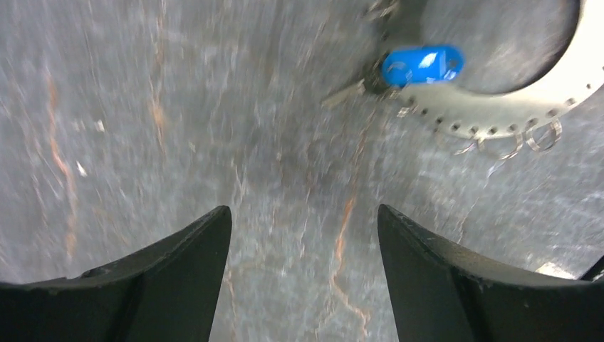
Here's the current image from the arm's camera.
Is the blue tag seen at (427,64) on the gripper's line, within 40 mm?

nope

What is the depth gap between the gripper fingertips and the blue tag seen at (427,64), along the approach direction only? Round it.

9 cm

